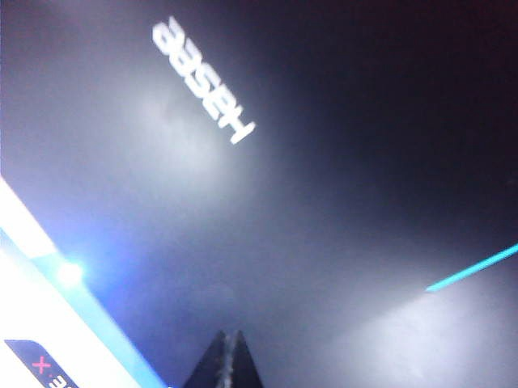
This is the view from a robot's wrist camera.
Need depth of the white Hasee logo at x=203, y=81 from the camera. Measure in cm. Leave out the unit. 20.3
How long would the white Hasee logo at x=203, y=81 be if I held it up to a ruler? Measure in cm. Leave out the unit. 7.9
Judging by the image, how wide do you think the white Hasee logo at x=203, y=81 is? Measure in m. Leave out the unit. 0.018
